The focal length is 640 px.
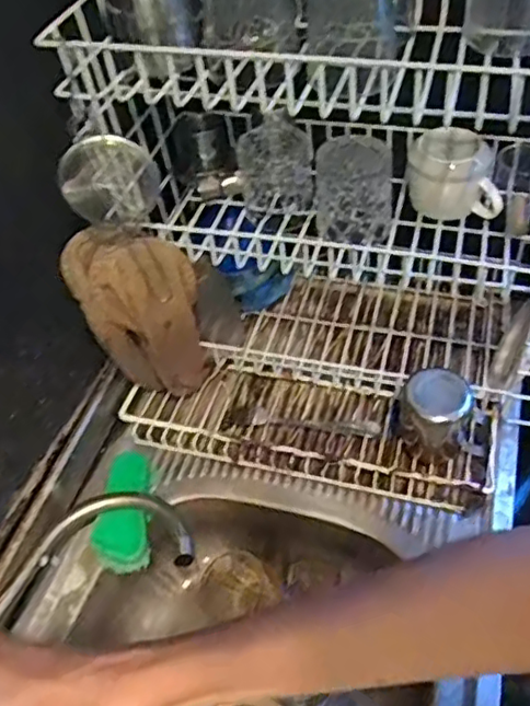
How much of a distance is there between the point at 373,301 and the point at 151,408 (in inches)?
12.90

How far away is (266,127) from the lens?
2.309 feet

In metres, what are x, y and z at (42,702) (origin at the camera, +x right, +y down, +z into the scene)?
(-0.095, 0.149, 0.299)

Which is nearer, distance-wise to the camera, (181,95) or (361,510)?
(181,95)

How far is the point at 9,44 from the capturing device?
0.538m

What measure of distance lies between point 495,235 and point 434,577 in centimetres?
46.4

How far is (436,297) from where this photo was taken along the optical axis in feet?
2.842

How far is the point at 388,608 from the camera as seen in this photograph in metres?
0.321

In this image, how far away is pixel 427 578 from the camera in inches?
12.73

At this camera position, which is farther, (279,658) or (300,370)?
(300,370)

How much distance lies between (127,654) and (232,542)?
521 millimetres

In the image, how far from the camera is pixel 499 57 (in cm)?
53.2

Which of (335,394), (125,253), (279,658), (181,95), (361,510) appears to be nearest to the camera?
(279,658)

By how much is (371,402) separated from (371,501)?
127 mm

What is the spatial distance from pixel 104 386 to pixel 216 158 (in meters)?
0.312

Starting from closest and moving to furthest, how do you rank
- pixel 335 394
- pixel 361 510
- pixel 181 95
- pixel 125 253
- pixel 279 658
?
pixel 279 658, pixel 181 95, pixel 125 253, pixel 361 510, pixel 335 394

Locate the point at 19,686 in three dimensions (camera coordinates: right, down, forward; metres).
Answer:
(-0.105, 0.142, 0.300)

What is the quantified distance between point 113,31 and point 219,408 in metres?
0.452

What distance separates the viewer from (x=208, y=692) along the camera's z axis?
0.314 m

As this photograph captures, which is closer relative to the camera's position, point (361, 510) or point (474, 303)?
point (361, 510)

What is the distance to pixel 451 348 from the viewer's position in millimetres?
839

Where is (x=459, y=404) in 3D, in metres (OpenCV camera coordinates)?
(0.210, 0.056, 0.690)

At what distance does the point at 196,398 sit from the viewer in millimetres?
847
